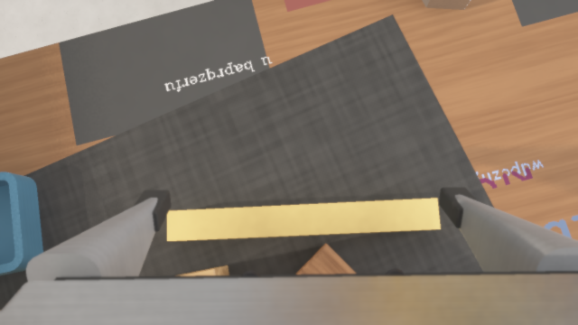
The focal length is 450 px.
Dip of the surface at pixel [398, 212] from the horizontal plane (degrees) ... 0
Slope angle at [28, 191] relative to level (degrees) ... 90
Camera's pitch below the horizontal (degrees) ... 80
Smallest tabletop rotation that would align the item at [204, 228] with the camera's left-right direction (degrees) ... 2
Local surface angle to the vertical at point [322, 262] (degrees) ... 90
